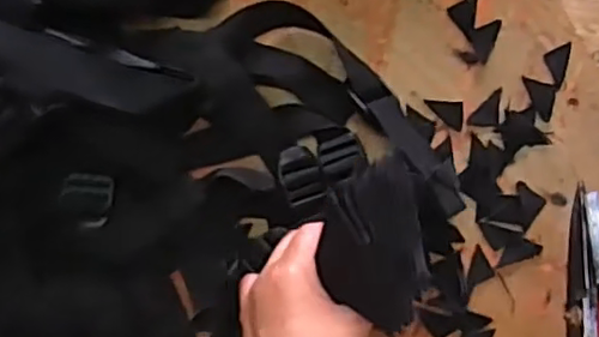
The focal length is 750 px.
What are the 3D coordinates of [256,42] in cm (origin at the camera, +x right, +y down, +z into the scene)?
(-2.6, -8.4, 52.4)

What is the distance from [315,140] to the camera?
517 mm

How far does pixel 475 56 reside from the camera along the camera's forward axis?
0.51 m

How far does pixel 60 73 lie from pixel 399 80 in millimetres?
208

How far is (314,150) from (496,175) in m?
0.12

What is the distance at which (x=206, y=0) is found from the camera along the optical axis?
53.4cm

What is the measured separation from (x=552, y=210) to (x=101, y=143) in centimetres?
29.7

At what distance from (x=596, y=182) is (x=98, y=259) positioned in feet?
1.09

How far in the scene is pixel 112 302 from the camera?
520mm

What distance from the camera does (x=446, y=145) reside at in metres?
0.50

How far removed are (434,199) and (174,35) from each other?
7.73 inches

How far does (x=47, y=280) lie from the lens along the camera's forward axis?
1.681 ft

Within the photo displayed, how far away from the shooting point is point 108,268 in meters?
0.52

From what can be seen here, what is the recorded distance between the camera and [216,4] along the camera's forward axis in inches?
21.29

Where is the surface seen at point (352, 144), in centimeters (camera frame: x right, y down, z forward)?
(3.7, -1.6, 51.1)

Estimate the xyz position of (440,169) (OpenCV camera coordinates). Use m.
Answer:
(0.092, 0.000, 0.481)

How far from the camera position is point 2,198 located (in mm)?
499

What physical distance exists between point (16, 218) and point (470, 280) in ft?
0.94
